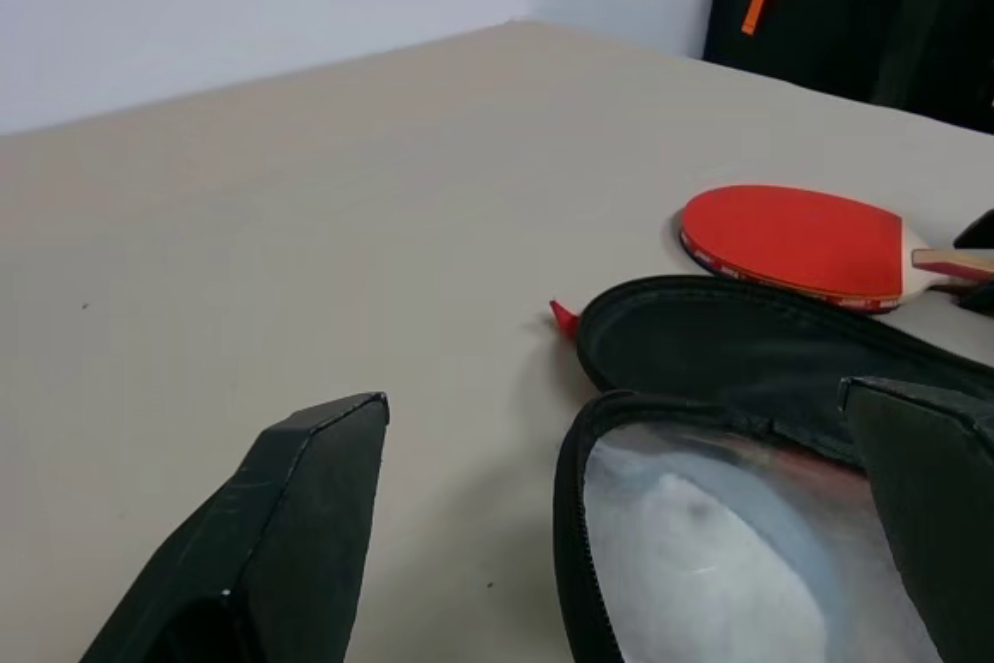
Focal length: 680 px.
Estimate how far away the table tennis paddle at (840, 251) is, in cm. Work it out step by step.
Physical size ≈ 15.4 cm
Edge pixels: (683, 210), (958, 282)
Apparent size = sqrt((958 - 683)^2 + (282 - 210)^2) = 284 px
Depth = focal length * physical size / apparent size = 680 * 15.4 / 284 = 36.9 cm
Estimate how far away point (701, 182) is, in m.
0.470
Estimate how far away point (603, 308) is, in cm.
30.5
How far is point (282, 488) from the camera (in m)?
0.068
